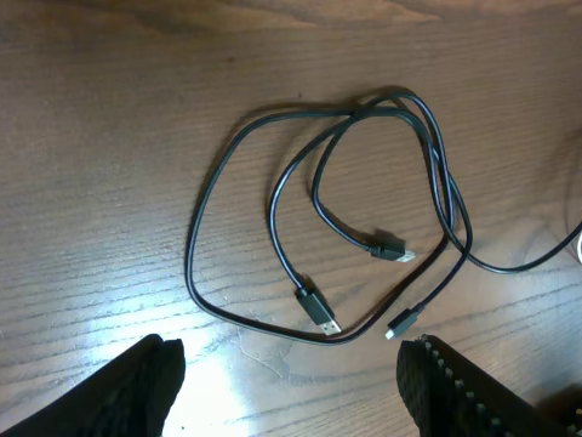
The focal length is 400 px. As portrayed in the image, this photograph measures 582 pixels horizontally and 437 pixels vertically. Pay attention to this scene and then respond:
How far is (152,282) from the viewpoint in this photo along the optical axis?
23.6 centimetres

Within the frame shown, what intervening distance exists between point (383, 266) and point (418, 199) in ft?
0.19

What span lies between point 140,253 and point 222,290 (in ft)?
0.18

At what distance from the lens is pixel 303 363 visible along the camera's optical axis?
283 mm

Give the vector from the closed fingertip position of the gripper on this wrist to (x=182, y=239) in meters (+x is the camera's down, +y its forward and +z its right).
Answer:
(-0.021, 0.144, -0.065)

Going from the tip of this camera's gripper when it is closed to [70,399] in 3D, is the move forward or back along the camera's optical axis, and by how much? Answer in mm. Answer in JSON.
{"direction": "back", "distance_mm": 32}

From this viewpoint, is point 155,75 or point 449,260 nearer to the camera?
point 155,75

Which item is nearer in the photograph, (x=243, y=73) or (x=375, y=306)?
(x=243, y=73)

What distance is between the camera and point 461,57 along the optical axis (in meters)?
0.30

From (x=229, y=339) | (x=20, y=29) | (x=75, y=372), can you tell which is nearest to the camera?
(x=20, y=29)

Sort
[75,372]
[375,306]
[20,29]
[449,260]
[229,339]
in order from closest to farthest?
[20,29] < [75,372] < [229,339] < [375,306] < [449,260]

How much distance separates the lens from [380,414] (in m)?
0.32

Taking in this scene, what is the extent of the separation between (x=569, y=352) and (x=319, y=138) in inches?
14.08

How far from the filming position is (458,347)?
0.34 metres

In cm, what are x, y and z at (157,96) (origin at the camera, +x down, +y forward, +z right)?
(-6.9, 22.3, -7.6)

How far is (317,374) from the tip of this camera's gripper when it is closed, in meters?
0.21

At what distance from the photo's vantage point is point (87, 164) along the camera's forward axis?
0.704 feet

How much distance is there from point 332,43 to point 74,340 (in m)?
0.24

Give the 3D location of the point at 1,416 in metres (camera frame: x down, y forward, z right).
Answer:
(0.109, 0.216, -0.159)

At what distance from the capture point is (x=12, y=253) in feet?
0.68

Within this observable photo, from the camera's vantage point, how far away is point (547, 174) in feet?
1.16

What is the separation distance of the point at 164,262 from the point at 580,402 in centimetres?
45.6

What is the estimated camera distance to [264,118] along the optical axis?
0.806 ft

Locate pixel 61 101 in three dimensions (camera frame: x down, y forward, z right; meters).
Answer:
(-0.061, 0.206, -0.121)

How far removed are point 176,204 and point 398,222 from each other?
0.16 meters

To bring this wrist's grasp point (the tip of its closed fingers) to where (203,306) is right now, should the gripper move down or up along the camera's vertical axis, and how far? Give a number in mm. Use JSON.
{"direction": "down", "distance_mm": 21}

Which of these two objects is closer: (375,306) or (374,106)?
(374,106)
